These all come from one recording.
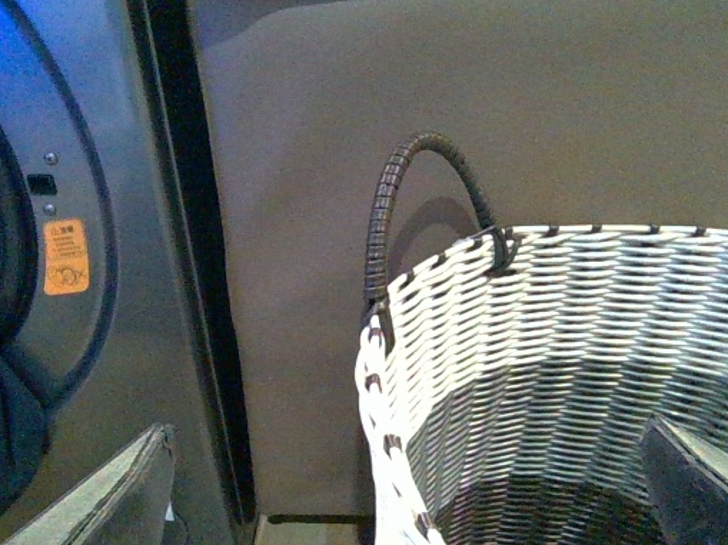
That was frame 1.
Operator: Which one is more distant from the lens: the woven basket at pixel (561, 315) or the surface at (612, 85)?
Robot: woven basket at pixel (561, 315)
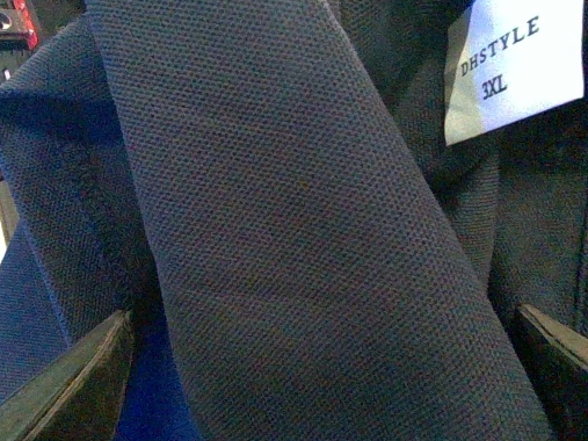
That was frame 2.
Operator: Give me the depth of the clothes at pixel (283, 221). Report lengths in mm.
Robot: 76
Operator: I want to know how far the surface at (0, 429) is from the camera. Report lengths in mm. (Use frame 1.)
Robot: 498
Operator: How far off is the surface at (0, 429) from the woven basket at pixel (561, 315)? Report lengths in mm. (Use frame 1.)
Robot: 501
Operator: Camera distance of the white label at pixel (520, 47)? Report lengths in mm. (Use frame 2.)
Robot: 77
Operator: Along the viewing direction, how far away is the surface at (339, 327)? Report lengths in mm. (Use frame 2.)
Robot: 75
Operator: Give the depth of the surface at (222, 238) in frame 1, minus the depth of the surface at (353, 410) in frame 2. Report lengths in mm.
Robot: 396
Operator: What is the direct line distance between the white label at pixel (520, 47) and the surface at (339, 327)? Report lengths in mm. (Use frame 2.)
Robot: 55
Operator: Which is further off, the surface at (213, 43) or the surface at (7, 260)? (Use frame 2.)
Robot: surface at (7, 260)
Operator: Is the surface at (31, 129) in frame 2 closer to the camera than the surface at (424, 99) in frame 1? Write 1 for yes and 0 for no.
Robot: 1
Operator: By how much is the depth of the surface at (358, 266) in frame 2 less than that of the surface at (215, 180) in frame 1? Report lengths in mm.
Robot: 352
